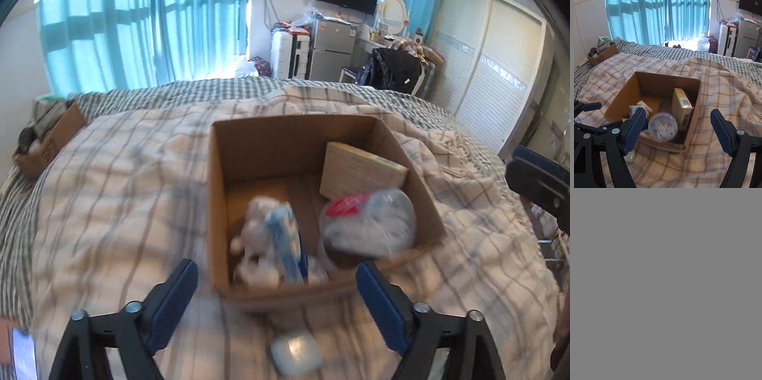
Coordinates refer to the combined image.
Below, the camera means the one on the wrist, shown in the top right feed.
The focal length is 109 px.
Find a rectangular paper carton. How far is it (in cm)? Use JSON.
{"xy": [682, 103], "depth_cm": 25.1}
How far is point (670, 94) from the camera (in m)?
0.370
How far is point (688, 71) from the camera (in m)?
0.467
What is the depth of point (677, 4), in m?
1.928
